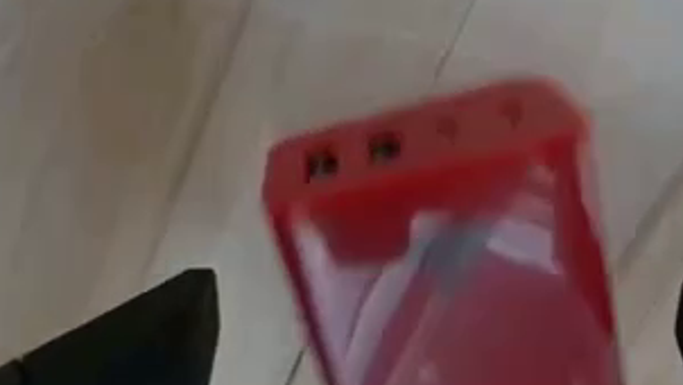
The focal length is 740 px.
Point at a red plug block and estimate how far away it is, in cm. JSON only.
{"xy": [430, 198], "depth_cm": 10.0}
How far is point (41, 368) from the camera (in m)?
0.073
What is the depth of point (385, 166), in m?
0.103
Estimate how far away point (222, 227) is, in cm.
12.6
